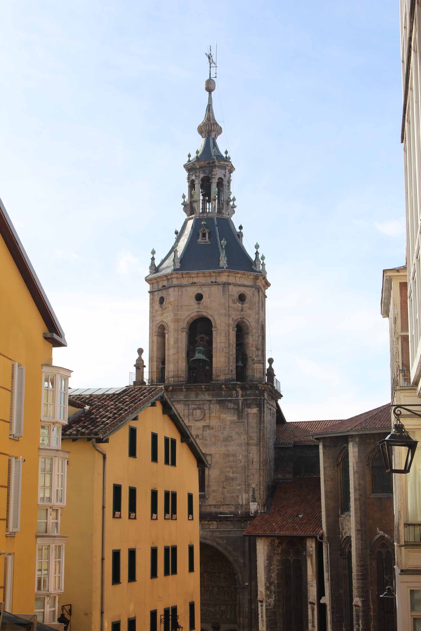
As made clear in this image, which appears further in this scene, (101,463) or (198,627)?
(198,627)

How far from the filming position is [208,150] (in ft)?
210

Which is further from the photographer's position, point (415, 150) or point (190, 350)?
point (190, 350)

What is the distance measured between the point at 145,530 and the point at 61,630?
9893mm

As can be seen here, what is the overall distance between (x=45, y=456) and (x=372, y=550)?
2761 centimetres

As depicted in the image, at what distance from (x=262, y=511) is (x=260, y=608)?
18.8ft

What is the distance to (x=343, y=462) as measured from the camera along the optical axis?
52094 mm

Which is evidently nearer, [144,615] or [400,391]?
[400,391]

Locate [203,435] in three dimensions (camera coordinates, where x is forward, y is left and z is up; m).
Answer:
(57.03, 0.41, -7.11)

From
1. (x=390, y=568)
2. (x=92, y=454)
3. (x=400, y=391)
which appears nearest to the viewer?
(x=400, y=391)

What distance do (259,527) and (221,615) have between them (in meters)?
6.41

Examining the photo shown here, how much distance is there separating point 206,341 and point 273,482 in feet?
31.3

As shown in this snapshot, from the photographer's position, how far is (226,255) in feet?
199

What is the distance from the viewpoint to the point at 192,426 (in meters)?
57.2

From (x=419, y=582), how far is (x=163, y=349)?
1500 inches

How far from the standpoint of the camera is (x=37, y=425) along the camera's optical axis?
77.8 feet

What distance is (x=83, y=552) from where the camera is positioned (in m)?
28.8

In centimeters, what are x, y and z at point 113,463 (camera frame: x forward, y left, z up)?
(3139, 315, -484)

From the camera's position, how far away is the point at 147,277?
203 feet

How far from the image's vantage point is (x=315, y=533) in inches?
2039

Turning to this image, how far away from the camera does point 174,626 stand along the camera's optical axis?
115 ft

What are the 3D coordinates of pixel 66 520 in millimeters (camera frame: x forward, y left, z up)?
(29156, 4358, -6220)

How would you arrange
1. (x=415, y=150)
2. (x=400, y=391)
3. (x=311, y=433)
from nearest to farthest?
(x=415, y=150), (x=400, y=391), (x=311, y=433)
